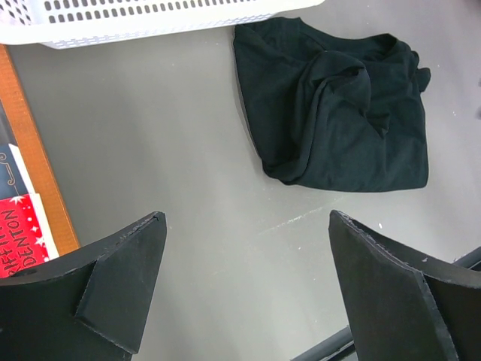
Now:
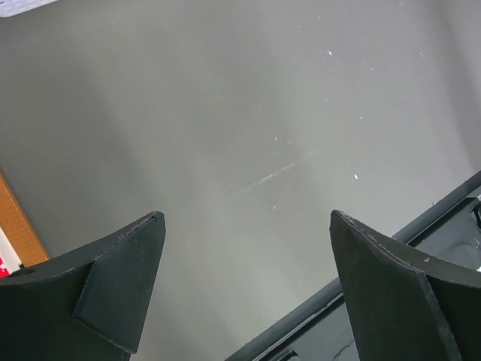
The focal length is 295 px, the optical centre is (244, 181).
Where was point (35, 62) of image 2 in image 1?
[104, 94]
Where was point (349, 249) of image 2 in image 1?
on the gripper
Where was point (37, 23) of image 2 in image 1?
[110, 62]
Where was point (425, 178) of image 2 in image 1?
[448, 234]
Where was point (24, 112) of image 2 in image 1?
[87, 138]
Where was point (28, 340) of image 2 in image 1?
on the gripper
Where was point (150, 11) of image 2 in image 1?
[208, 57]
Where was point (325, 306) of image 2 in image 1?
[338, 350]
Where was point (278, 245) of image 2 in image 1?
[299, 285]
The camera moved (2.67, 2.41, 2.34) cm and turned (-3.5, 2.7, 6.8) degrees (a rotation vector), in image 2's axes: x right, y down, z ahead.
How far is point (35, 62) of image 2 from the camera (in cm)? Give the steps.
Same point in image 1: (104, 94)
Lens distortion: small
Without the rotation = (104, 94) rotated by (3.5, -2.7, -6.8) degrees = (73, 91)
Disparity in x = 73 - 35 = 38 px
Pixels from centre = 73 - 244 = -171 px
Depth = (focal length * move right - pixels from centre * move ahead) / disparity = (295 * 2.67 - (-171) * 2.34) / 38 = (787.65 - (-400.14)) / 38 = 1187.79 / 38 = 31.3 cm
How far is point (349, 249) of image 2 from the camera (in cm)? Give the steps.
Same point in image 1: it moves with the camera, so can't triangulate
Depth ~ 12.0 cm
